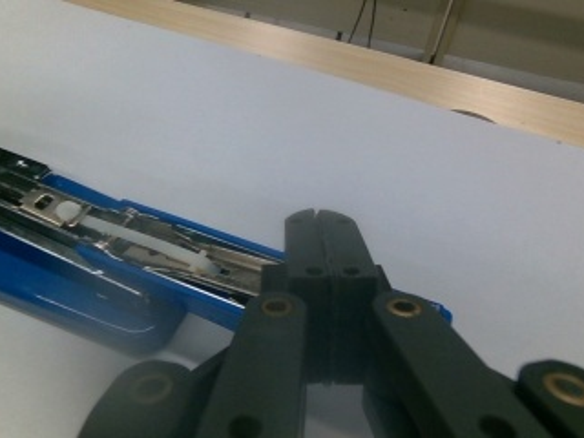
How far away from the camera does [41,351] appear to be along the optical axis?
0.133 metres

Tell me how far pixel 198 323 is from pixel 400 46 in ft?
4.478

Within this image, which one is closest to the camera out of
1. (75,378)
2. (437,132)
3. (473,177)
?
(75,378)

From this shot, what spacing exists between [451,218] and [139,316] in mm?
142

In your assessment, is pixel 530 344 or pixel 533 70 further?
pixel 533 70

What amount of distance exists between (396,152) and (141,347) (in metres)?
0.160

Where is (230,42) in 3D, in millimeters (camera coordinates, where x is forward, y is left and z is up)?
(343, 53, 154)

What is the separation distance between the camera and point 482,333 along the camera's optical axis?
0.149 metres

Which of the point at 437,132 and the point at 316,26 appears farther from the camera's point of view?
the point at 316,26

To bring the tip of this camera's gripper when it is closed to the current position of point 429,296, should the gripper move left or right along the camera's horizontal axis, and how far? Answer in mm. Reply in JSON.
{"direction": "right", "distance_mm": 48}

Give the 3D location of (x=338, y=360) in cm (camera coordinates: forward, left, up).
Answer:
(7.5, -0.9, -2.7)

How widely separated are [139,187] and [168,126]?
0.161ft

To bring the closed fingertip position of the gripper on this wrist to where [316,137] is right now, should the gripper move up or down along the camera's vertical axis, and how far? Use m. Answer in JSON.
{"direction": "up", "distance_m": 0.052}

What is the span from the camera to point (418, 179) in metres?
0.204

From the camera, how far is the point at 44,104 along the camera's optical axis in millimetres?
230

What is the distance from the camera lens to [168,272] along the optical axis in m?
0.121

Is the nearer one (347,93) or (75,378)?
(75,378)

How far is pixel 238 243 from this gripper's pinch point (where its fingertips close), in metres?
0.027

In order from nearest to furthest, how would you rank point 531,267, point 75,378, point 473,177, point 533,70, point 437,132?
point 75,378 → point 531,267 → point 473,177 → point 437,132 → point 533,70

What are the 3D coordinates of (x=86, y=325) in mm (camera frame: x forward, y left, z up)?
(132, 70, -36)

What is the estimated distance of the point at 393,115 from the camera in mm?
242

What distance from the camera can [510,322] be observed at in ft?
0.501

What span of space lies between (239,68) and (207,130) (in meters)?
0.073

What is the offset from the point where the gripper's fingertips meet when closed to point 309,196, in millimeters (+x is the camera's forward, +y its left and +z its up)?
(79, -2, 17)

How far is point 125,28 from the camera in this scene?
0.989 feet

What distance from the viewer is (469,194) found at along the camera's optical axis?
0.655 feet

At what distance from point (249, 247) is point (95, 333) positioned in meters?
0.061
